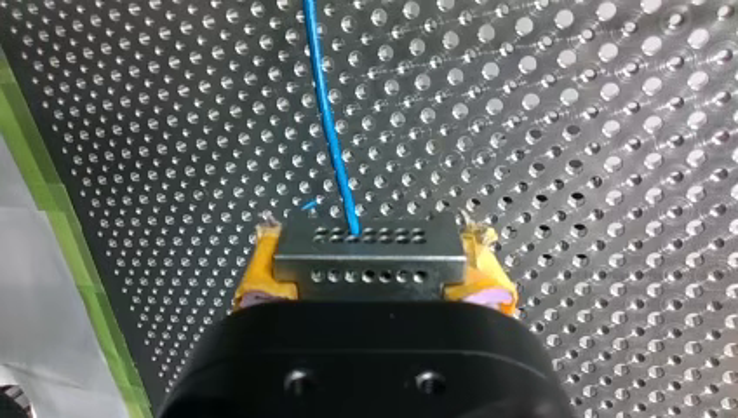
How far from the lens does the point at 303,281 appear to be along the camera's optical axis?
11.4cm

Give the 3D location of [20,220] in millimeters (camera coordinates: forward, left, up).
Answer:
(532, 353, -5)

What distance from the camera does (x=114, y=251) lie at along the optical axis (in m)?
0.490

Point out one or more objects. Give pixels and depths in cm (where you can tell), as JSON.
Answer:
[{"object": "thin blue cable", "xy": [326, 105]}, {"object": "small grey metal connector", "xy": [368, 244], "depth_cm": 11.4}]

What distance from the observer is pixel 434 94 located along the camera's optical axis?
31.2 centimetres

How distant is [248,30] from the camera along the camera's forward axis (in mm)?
342

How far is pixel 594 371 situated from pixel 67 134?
0.456m

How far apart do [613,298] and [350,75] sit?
214mm

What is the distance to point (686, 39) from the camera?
0.254 meters

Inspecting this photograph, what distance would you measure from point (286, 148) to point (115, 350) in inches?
13.45

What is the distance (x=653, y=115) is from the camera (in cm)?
27.3

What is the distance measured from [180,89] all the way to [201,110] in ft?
0.071

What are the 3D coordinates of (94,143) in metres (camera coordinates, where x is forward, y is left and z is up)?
(0.440, 0.229, 0.060)

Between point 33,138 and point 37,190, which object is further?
point 37,190

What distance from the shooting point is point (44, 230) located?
1.711 ft

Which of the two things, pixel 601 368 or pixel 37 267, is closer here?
pixel 601 368

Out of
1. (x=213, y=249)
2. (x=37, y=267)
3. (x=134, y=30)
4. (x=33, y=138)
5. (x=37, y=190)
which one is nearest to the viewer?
(x=134, y=30)

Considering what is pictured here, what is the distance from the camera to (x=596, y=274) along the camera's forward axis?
320mm
